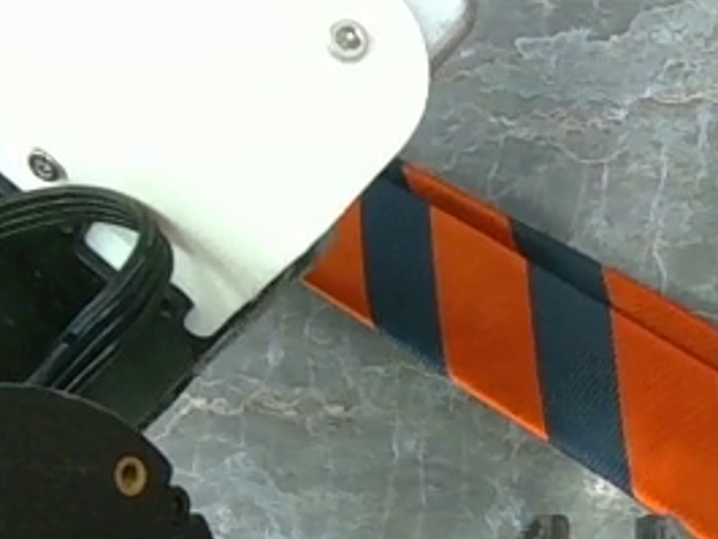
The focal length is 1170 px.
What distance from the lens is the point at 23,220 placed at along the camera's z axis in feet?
0.59

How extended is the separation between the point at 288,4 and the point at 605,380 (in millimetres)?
135

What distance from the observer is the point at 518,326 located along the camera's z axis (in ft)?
0.90

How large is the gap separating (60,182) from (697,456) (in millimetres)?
141

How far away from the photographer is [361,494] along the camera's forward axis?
0.30 m

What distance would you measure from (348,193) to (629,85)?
14.8 centimetres

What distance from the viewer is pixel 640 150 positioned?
282mm

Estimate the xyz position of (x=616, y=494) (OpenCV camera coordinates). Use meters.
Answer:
(0.059, 0.052, 0.263)

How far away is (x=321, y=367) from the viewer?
12.31 inches

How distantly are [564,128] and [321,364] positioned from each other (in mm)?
87

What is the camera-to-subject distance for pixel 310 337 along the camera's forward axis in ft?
1.04

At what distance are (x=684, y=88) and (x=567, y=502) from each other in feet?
0.34

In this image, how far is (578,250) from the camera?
28.4cm

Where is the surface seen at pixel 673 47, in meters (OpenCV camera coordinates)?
(0.077, -0.055, 0.284)

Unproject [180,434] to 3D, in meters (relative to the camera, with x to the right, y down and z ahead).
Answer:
(-0.046, 0.045, 0.330)

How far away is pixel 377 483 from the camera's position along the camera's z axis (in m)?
0.30

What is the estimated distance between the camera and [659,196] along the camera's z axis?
27.6cm
